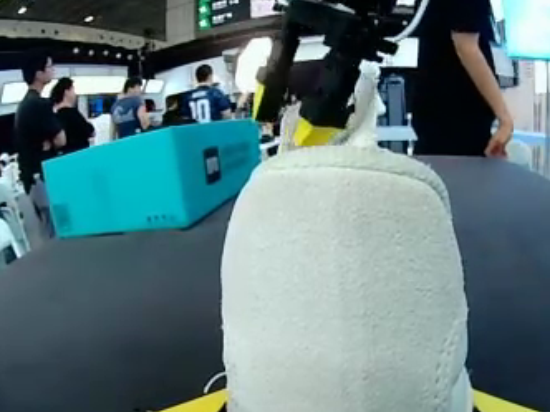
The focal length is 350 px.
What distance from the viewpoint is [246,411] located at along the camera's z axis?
7.3 cm

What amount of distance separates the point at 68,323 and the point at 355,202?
0.29 meters

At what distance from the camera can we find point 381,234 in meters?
0.07

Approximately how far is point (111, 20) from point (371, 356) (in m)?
8.23

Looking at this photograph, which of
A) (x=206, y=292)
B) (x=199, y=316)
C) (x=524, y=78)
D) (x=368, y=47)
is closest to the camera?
(x=368, y=47)

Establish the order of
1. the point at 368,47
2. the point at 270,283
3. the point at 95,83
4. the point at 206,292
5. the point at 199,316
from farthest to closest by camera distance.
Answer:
the point at 95,83 → the point at 206,292 → the point at 199,316 → the point at 368,47 → the point at 270,283

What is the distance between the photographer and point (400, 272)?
6.6 cm

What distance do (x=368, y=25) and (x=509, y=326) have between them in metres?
0.21

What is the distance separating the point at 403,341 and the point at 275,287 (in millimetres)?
29

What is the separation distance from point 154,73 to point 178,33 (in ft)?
3.18

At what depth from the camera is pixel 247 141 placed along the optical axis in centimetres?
71.3

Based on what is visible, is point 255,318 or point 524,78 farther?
point 524,78

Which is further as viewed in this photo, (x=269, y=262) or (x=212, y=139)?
(x=212, y=139)

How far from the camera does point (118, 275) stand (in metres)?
0.35

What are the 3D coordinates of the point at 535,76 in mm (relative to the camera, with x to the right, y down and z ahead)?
(3282, -1907, 3490)

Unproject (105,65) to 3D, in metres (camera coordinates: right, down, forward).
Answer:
(-3.859, -3.161, 6.671)

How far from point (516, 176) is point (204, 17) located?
23.589 ft

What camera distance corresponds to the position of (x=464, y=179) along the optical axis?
24.10 inches

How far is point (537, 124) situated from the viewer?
3.53 meters

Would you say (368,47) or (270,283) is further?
(368,47)

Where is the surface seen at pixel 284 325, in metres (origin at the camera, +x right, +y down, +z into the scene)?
(0.001, 0.025, 0.071)

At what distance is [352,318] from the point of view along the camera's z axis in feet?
0.21

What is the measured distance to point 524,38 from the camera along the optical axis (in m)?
1.17
